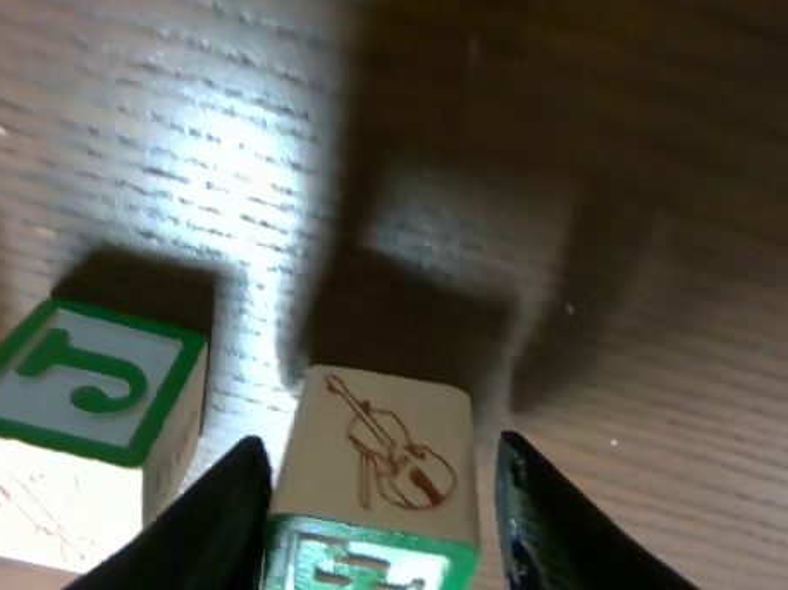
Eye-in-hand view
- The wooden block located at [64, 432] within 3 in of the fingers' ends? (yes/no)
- yes
